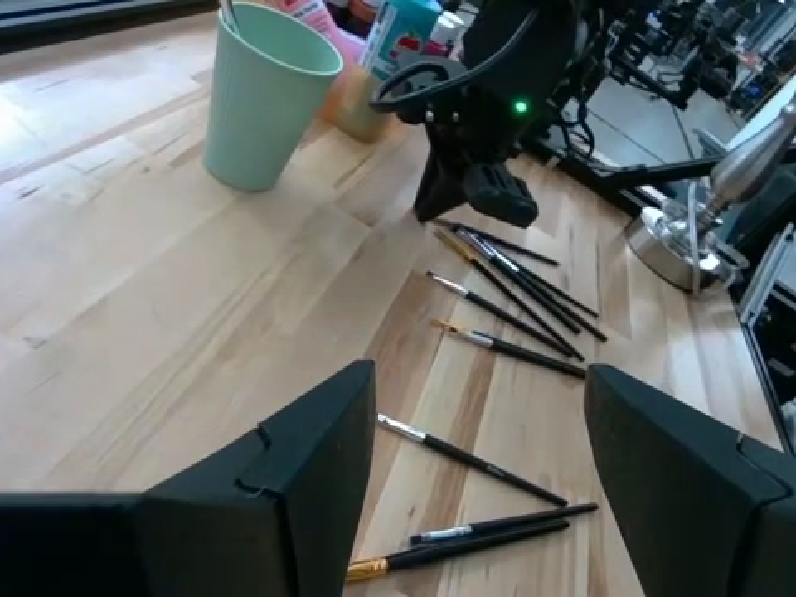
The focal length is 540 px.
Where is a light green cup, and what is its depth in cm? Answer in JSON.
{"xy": [277, 63], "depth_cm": 32.0}
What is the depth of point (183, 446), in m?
0.25
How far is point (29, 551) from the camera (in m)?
0.04
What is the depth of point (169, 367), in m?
0.27
